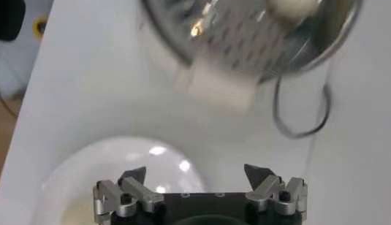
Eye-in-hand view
(1) Quick sanity check: the steamer at pixel (242,28) more than 62cm out from the camera?
Solution: no
(2) Find the depth of the plate at pixel (133,159).
Solution: 43.8cm
(3) Quick one: pixel (98,29) or pixel (331,79), which is farther out from the camera?
Solution: pixel (331,79)
(4) What's the distance to pixel (348,43) from the camera position?
Solution: 58.1cm
(5) What is the distance between the camera and pixel (106,12)?
Solution: 44.0cm
(6) i need the depth for pixel (100,123)
Solution: 43.3cm
